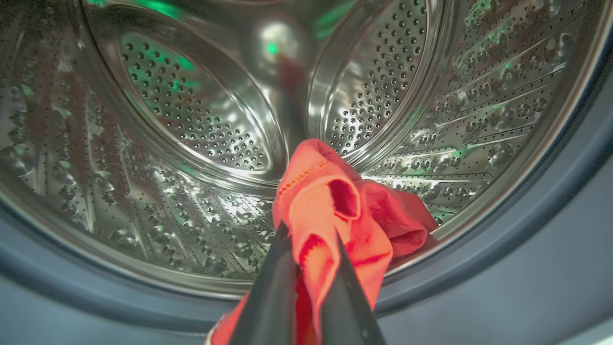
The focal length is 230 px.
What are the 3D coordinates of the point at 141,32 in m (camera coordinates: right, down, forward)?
(-0.221, -0.203, 0.294)

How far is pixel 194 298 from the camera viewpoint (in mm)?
191

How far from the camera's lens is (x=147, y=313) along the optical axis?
0.573ft

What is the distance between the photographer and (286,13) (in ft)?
0.949

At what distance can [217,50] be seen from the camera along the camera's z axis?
12.77 inches

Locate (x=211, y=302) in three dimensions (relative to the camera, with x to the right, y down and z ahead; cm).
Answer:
(-7.9, 9.6, 18.9)

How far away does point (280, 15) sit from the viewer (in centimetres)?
29.1

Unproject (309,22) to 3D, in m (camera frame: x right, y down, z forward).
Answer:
(0.001, -0.211, 0.296)

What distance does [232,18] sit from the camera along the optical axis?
0.293m

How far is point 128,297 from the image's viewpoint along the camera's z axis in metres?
0.175

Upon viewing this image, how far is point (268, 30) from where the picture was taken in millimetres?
303

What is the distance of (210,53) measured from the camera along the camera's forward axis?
0.328 m

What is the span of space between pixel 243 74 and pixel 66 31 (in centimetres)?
21.8
